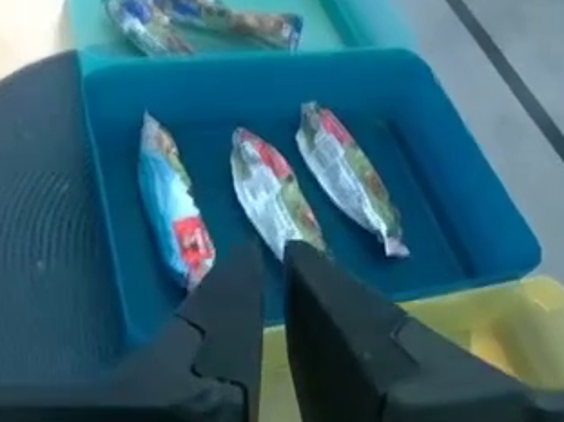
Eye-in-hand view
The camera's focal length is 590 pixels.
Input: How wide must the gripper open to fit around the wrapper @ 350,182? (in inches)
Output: It measures about 1.5 inches.
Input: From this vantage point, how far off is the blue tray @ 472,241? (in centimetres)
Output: It's 41.2 centimetres away.
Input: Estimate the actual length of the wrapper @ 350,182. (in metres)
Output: It's about 0.134 metres long.
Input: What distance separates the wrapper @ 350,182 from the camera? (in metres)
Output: Close to 0.421 metres.
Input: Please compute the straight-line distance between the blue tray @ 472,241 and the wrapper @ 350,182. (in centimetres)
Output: I'd say 9.5 centimetres.
